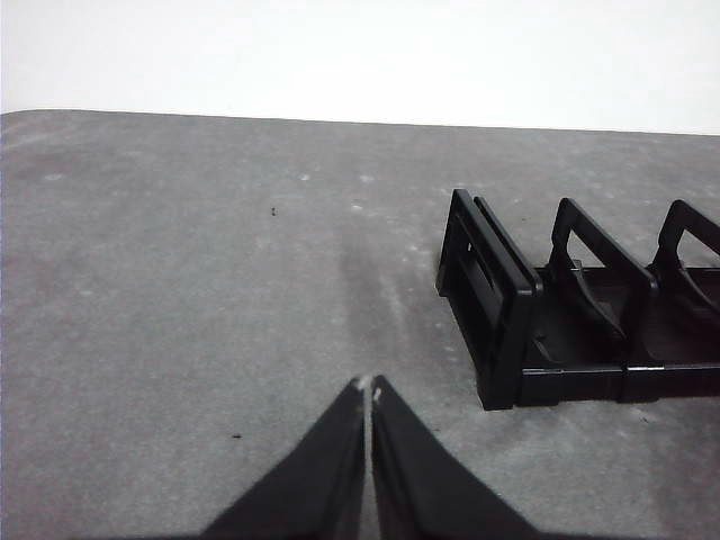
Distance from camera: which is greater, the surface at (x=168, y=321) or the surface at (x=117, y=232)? the surface at (x=117, y=232)
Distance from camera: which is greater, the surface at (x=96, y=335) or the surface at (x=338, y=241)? the surface at (x=338, y=241)
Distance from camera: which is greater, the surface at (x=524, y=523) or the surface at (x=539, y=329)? the surface at (x=539, y=329)
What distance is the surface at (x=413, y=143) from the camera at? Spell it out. sixty-five centimetres
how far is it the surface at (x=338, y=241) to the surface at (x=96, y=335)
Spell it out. nineteen centimetres
